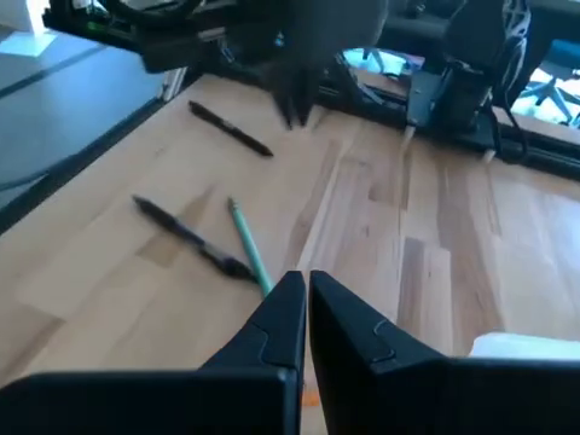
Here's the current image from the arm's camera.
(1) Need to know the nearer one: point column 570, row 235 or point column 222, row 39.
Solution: point column 222, row 39
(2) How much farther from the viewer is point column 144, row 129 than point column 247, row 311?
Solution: around 0.149 m
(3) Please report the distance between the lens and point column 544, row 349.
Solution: around 0.275 m
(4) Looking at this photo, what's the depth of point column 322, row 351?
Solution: around 0.084 m
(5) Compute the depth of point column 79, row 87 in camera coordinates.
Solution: around 1.958 m
